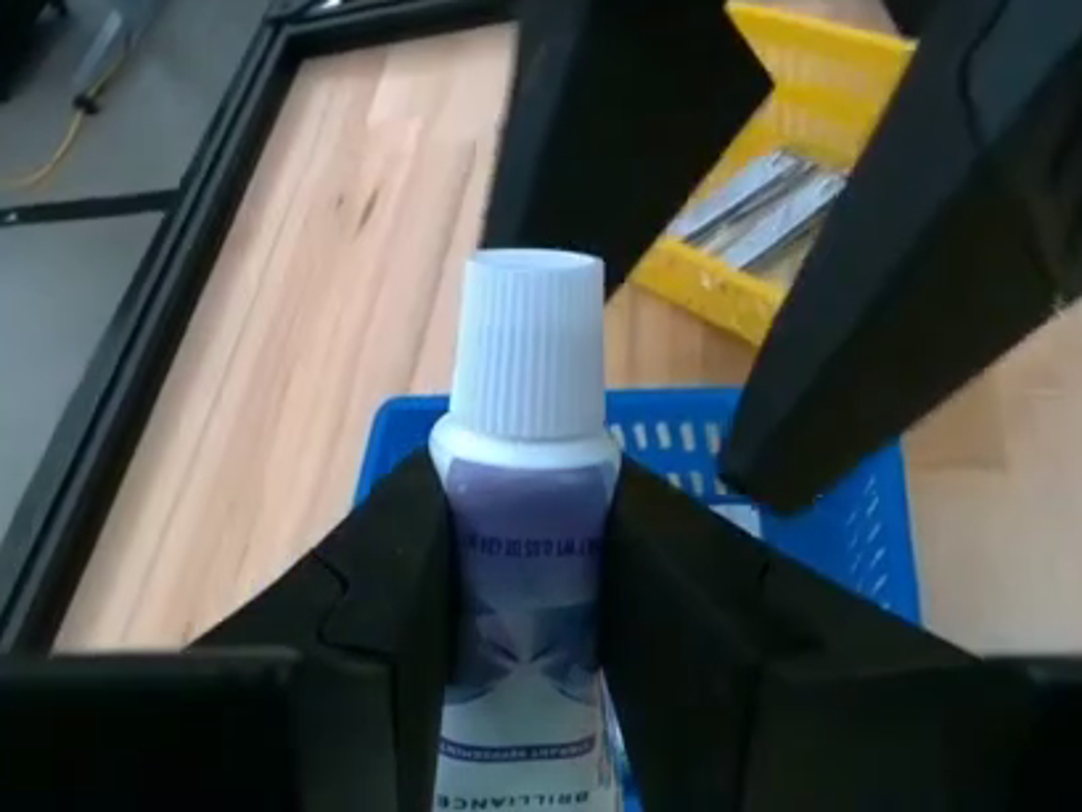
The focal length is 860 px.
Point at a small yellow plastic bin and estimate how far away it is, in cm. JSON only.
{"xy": [837, 67], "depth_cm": 31.4}
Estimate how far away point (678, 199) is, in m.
0.128
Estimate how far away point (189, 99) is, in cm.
226.0
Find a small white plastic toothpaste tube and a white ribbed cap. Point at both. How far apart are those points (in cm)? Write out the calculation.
Small white plastic toothpaste tube: at (525, 445), depth ≈ 8.6 cm
White ribbed cap: at (530, 326), depth ≈ 8.6 cm
Difference in the image plane ≈ 1.2 cm
Depth difference = 8.6 − 8.6 = 0.0 cm
Straight-line distance = √(difference in the image plane² + depth difference²) = √(1.2² + 0.0²) = 1.2 cm
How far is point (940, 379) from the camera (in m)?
0.080
